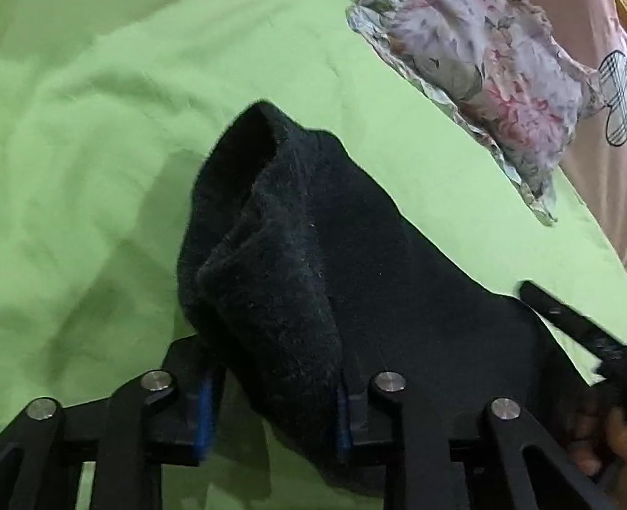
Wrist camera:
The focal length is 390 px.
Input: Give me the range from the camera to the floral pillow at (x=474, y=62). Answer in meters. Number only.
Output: 0.45
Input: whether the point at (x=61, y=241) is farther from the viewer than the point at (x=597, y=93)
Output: no
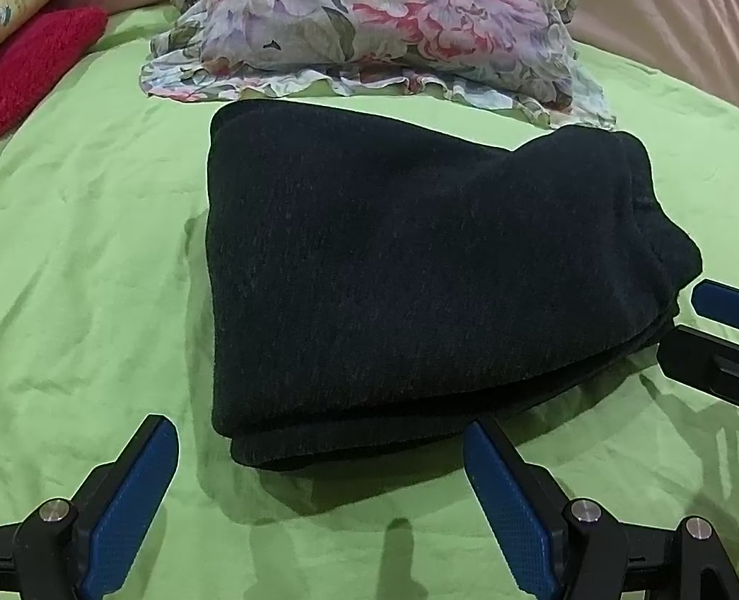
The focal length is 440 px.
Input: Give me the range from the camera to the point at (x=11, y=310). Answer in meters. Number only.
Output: 0.17
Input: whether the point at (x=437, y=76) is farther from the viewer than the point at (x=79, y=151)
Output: yes
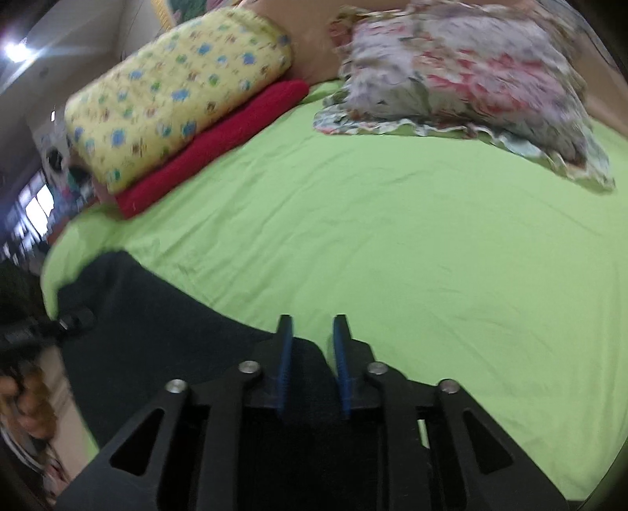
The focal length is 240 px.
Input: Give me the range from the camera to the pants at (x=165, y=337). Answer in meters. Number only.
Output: 0.13
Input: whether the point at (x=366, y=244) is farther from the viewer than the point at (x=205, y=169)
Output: no
